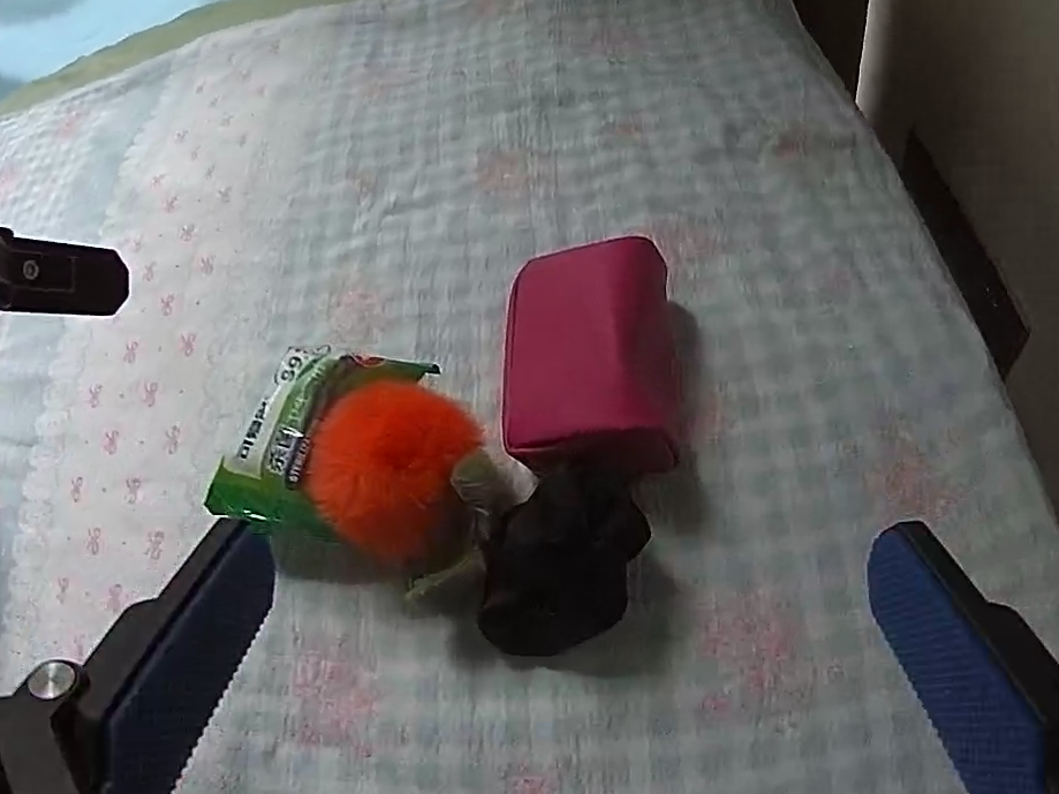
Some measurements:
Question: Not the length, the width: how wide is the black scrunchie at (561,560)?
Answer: 5.3cm or so.

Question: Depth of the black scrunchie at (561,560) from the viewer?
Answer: Roughly 23.0cm.

